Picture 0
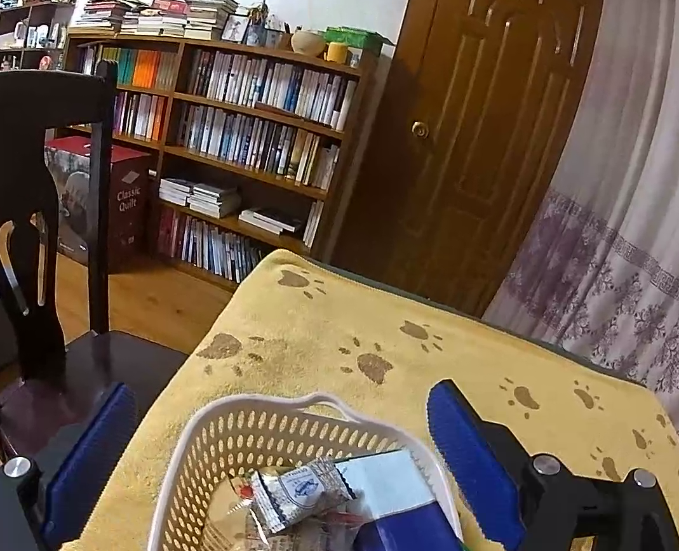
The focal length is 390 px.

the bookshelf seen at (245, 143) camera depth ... 1.59 metres
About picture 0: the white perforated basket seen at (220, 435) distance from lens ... 0.21 metres
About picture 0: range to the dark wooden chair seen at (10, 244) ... 0.43 metres
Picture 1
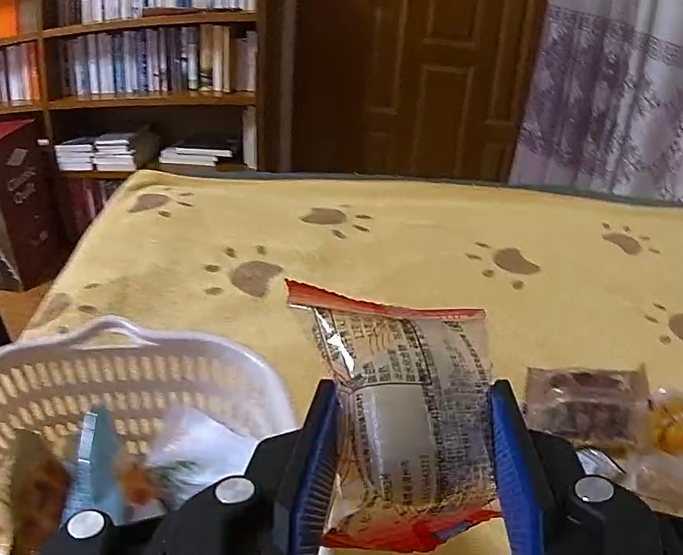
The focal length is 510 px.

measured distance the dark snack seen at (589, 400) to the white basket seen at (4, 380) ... 0.32 metres
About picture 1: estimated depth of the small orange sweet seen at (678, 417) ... 0.25 metres
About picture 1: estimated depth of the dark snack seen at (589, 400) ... 0.27 metres
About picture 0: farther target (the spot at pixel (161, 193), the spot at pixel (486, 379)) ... the spot at pixel (161, 193)
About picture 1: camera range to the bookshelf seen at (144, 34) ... 1.42 metres
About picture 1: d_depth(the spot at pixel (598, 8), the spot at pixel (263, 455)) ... 0.98 metres
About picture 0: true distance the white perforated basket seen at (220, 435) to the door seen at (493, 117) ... 1.68 metres
